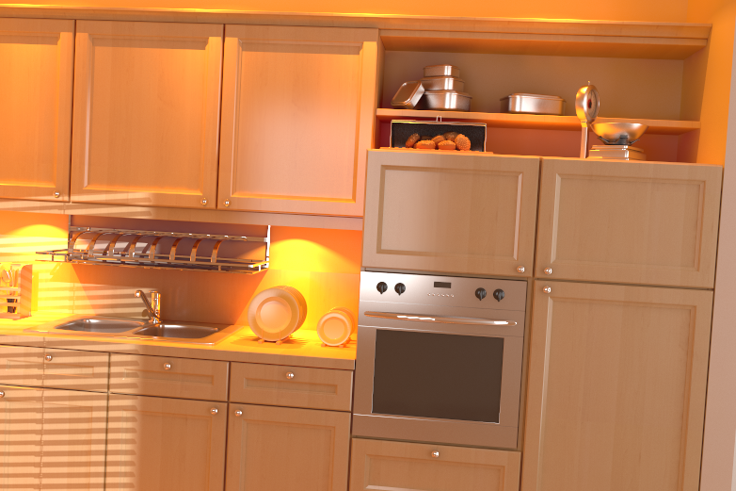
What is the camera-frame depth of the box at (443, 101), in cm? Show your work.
Edges: (419, 100), (471, 102)
Actual size across the view ≈ 20.8 cm
Size in the image = √((471 - 419)² + (102 - 100)²) = 52 px
Focal length ≈ 830 px
Distance = focal length × actual size / size in the image = 830 × 20.8 / 52 = 332.0 cm
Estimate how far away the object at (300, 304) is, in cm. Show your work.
Edges: (283, 286), (295, 331)
Actual size across the view ≈ 18.8 cm
Size in the image = √((295 - 283)² + (331 - 286)²) = 47 px
Distance = focal length × actual size / size in the image = 830 × 18.8 / 47 = 332.0 cm
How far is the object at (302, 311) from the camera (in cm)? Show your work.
Edges: (281, 285), (295, 331)
Actual size across the view ≈ 19.0 cm
Size in the image = √((295 - 281)² + (331 - 285)²) = 48 px
Distance = focal length × actual size / size in the image = 830 × 19.0 / 48 = 328.5 cm
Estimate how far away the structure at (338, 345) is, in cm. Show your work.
Edges: (321, 344), (349, 342)
Actual size across the view ≈ 11.2 cm
Size in the image = √((349 - 321)² + (344 - 342)²) = 28 px
Distance = focal length × actual size / size in the image = 830 × 11.2 / 28 = 332.0 cm
